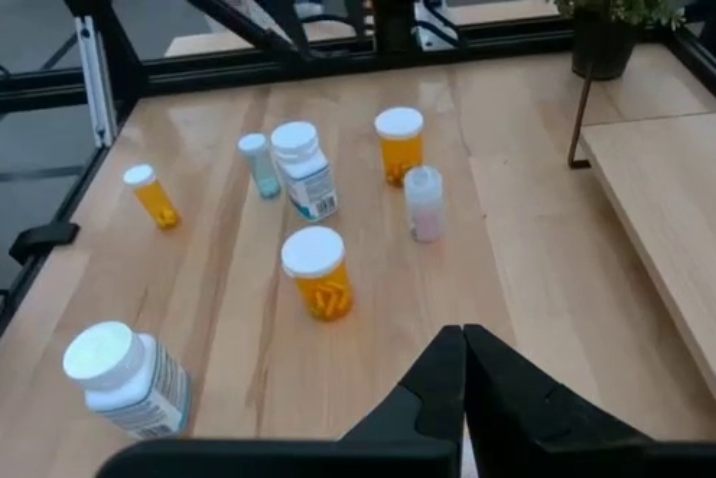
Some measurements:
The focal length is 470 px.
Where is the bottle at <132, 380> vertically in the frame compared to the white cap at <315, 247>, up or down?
Down.
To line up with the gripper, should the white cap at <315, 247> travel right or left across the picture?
Right.
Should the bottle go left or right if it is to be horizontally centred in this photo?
Right.
